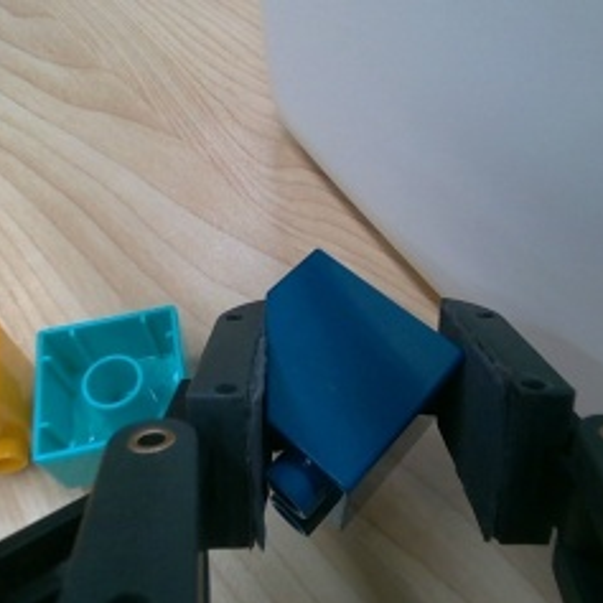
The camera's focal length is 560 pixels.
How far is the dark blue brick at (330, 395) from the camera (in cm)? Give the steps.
Real size ≈ 2.7 cm
Edge pixels: (264, 334), (387, 449)
Size in pixels = √((387 − 264)² + (449 − 334)²) = 168 px
Depth = focal length × real size / size in pixels = 560 × 2.7 / 168 = 9.0 cm
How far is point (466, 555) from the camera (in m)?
0.120
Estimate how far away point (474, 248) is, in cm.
12.1
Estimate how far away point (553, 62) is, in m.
0.081
